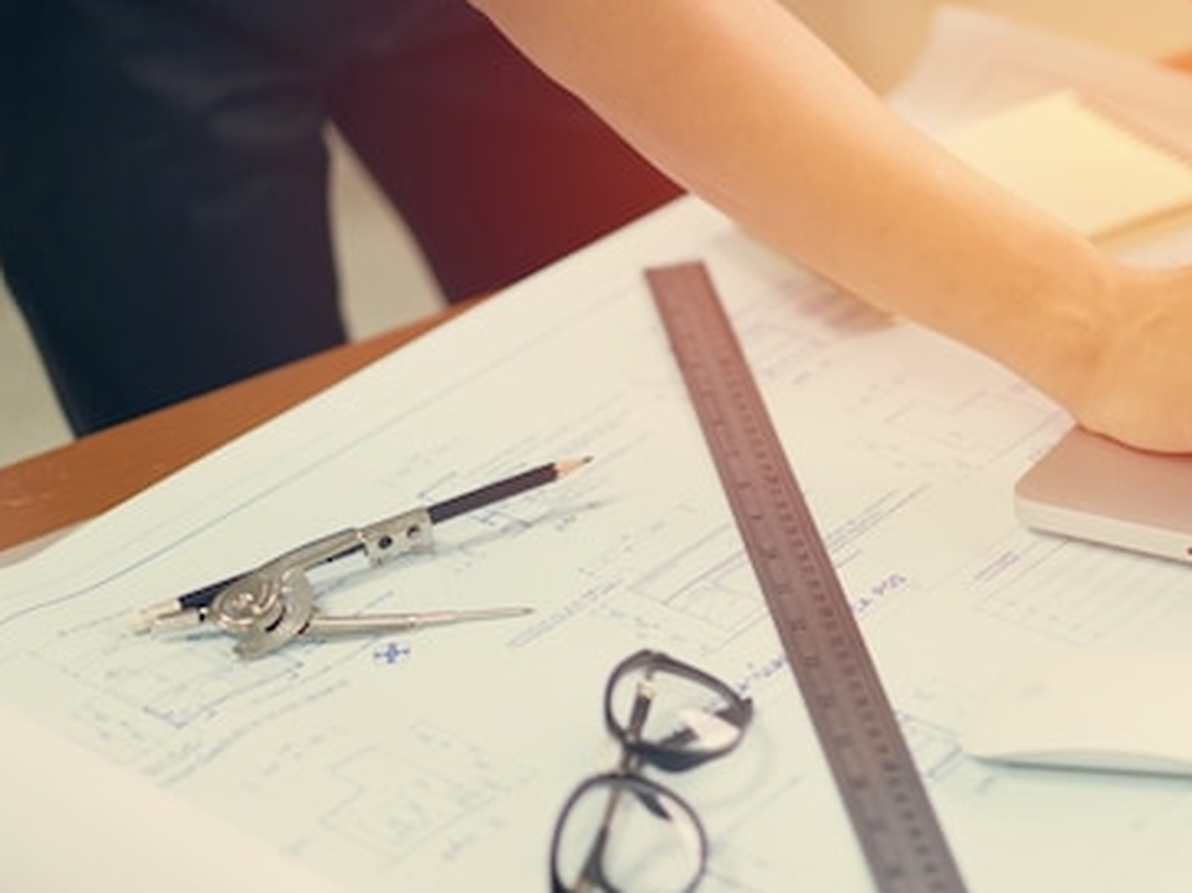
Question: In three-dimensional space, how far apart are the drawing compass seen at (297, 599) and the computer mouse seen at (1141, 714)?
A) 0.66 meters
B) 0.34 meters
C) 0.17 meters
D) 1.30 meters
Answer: B

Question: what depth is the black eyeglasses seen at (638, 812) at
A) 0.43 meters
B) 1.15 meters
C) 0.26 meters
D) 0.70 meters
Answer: B

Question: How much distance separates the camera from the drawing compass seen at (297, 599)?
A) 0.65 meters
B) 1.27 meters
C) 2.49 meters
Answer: B

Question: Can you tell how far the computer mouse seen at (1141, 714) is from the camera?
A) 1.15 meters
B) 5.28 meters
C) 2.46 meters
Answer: A

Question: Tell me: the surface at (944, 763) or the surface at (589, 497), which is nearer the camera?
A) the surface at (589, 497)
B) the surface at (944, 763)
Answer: B

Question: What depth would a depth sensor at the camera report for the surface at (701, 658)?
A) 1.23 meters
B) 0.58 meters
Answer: A

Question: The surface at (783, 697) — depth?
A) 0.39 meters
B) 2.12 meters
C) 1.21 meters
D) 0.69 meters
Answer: C

